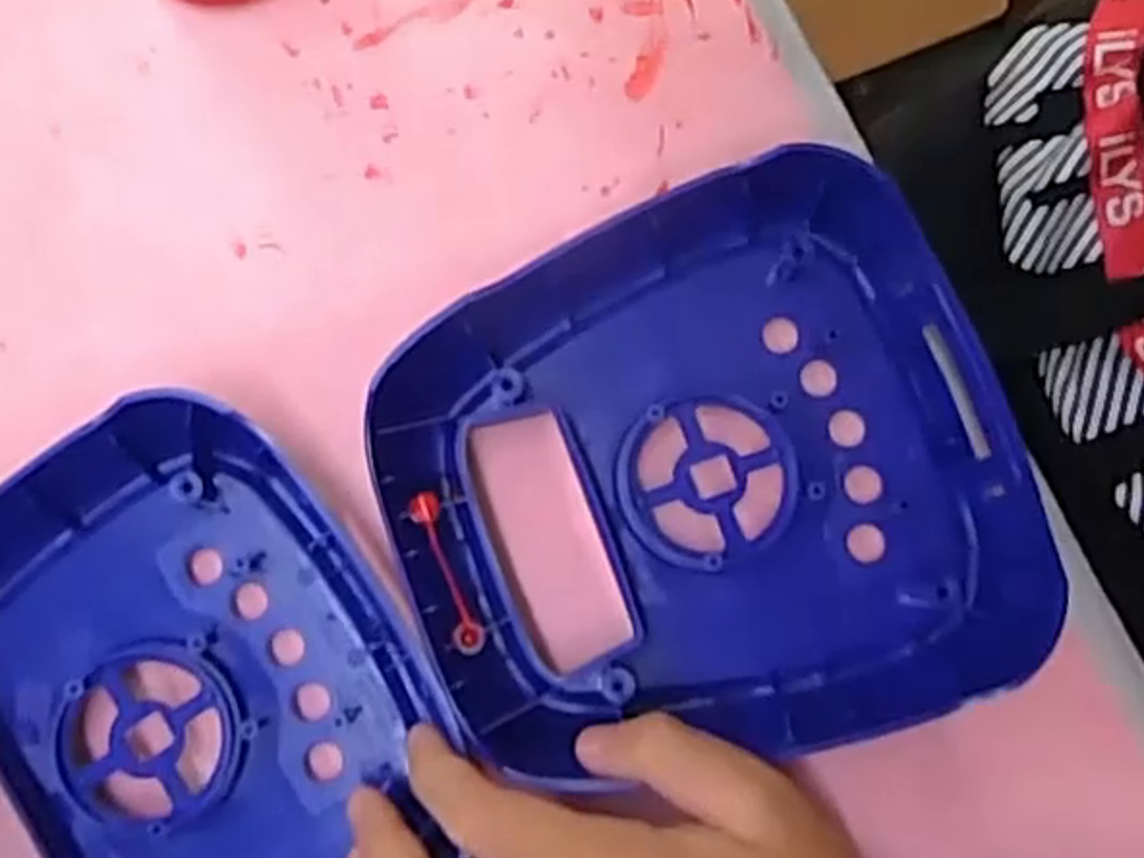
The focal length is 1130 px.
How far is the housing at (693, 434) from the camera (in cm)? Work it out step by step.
Edges: (413, 609), (995, 379)
Actual size ~ 18.9 cm
Apparent size = sqrt((995 - 413)**2 + (609 - 379)**2) = 626 px
Depth = focal length * actual size / apparent size = 1130 * 18.9 / 626 = 34.1 cm
